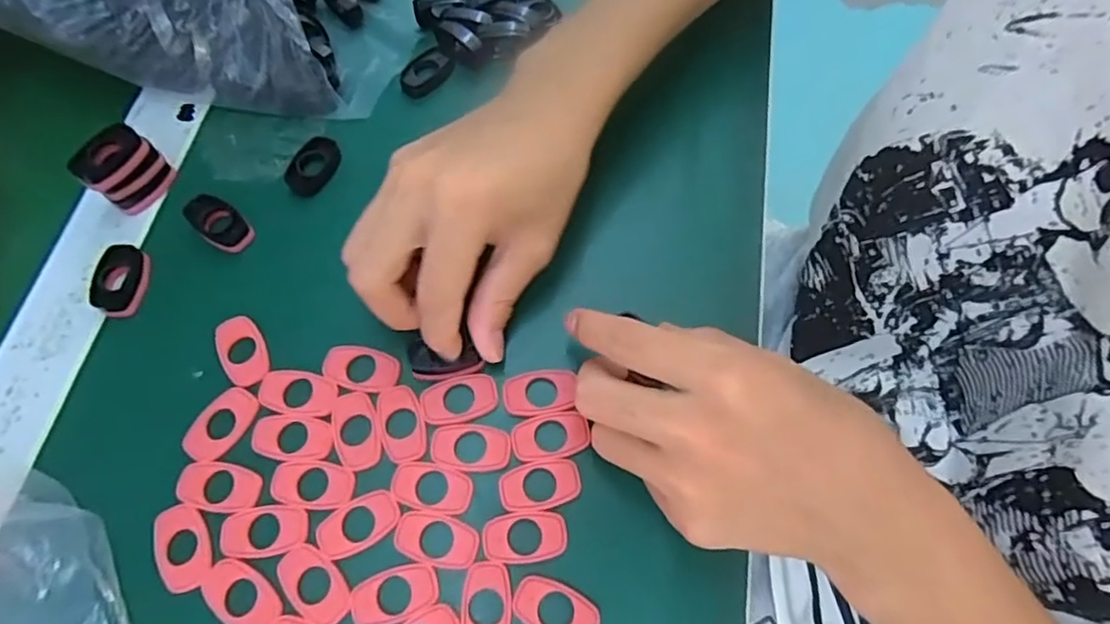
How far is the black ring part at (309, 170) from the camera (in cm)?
30.9
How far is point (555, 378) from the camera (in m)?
0.259
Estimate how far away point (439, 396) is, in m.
0.258
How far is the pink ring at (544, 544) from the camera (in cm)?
23.8
